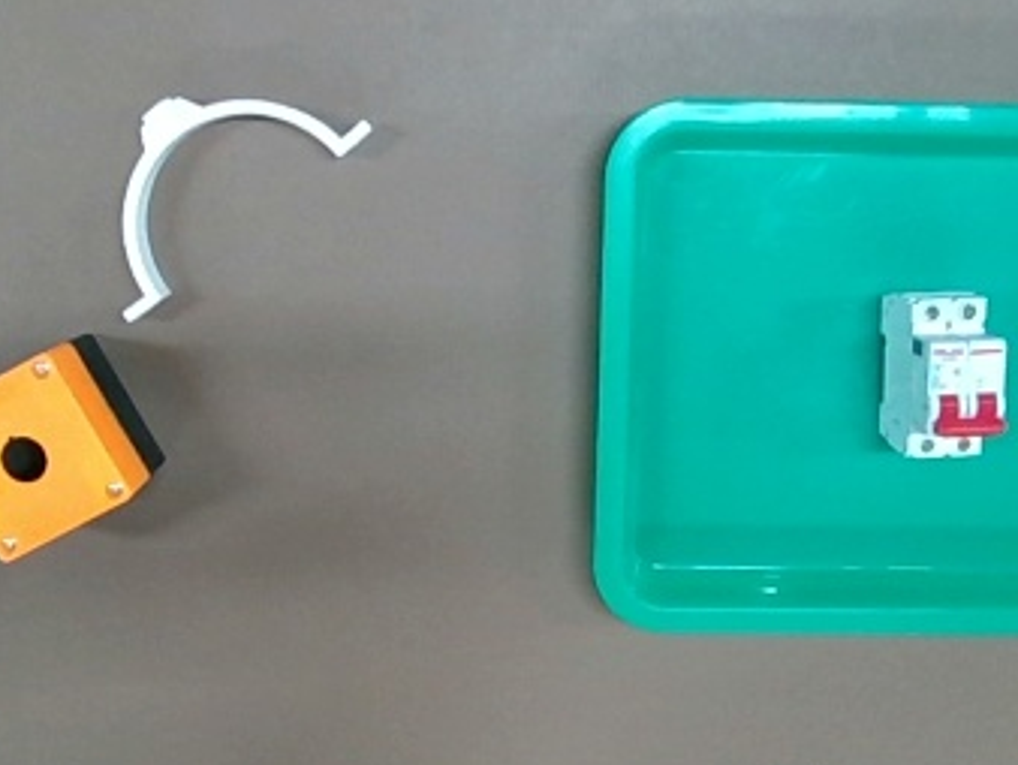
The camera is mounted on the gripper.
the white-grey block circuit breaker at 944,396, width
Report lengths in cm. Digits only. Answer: 6.0
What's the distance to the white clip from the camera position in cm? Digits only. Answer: 55.2
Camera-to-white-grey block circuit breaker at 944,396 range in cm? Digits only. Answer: 52.6
